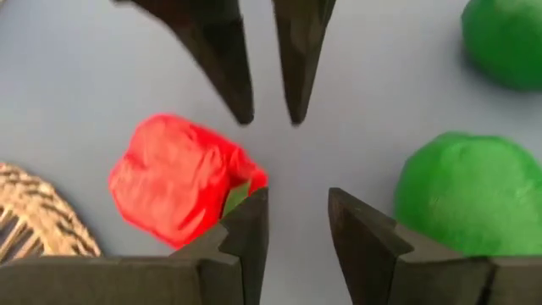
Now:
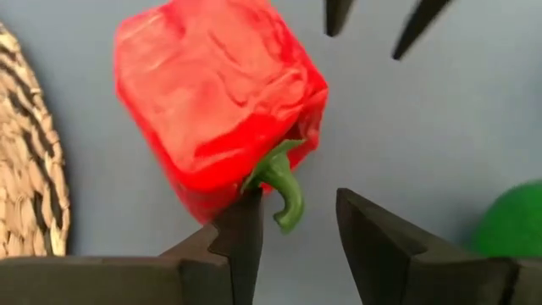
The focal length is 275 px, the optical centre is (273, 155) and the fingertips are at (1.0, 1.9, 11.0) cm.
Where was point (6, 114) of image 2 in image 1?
[58, 238]
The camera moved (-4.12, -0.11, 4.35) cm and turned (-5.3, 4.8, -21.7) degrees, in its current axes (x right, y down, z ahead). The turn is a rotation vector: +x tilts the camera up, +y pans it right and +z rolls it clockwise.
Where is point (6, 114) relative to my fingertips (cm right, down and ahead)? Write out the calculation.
Match in image 1: (58, 238)
Lens distortion: small
Corrected for the turn = (58, 238) rotated by (5.3, -4.8, 21.7) degrees = (9, 122)
Parallax in y = 122 - 114 = 8 px, too small to triangulate
Depth by eye ~ 12.8 cm
Right of the camera ~ -12.6 cm
Down from the camera ~ -1.9 cm
Offset = (right, down, depth) - fingertips = (-12.6, -1.9, 12.8) - (1.0, 1.9, 11.0) = (-13.6, -3.8, 1.8) cm
Would the fingertips close on that exact spot? no
